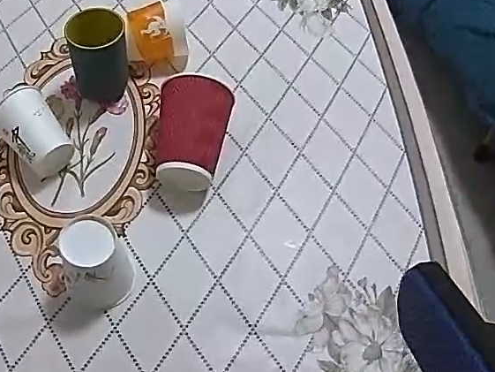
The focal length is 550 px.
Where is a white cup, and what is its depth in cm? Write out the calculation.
Position in the image: (30, 129)
Endpoints: (7, 94), (59, 175)
Size in the image = √((59 − 7)² + (175 − 94)²) = 96 px
Actual size ≈ 11.0 cm
Depth = focal length × actual size ÷ size in the image = 550 × 11.0 ÷ 96 = 63.0 cm
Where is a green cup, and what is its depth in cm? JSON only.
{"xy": [97, 55], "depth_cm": 60.8}
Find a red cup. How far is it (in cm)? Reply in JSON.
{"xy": [192, 132], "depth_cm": 57.2}
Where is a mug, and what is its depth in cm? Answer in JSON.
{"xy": [92, 263], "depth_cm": 45.8}
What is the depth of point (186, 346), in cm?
49.3
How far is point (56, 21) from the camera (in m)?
0.781
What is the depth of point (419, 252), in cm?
55.0
